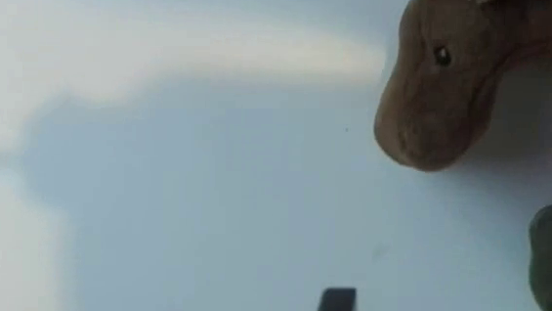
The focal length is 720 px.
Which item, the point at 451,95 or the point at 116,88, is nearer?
the point at 451,95

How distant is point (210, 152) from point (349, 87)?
0.062 meters

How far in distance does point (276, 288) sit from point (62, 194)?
0.092 meters

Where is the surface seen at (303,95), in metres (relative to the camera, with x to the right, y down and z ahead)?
(0.012, -0.024, 0.299)

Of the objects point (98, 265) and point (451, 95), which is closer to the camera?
point (451, 95)

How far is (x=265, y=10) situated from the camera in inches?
11.78

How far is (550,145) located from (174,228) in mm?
161

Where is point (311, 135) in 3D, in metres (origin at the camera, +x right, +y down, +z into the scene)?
(0.015, -0.008, 0.299)

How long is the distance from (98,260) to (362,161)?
0.373ft

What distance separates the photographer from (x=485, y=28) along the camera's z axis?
0.242 m

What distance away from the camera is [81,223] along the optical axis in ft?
1.004

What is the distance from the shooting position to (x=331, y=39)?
29.8cm

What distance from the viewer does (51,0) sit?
1.001 feet

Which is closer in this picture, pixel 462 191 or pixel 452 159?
pixel 452 159

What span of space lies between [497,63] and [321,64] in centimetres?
7.8

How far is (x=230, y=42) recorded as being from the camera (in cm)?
30.0

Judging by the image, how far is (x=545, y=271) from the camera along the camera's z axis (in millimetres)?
283

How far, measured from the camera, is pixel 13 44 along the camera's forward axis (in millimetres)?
307

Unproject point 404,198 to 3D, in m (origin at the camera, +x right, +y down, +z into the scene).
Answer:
(0.054, 0.018, 0.297)

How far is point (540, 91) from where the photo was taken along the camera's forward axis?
29.2 centimetres

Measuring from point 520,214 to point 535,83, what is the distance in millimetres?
56
